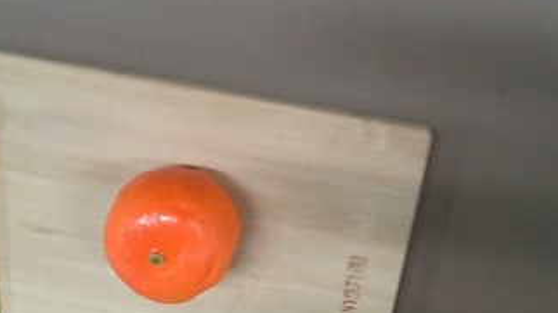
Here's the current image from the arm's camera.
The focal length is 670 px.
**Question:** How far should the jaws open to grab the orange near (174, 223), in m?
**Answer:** 0.073 metres

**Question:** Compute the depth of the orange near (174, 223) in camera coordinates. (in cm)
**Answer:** 35.4 centimetres

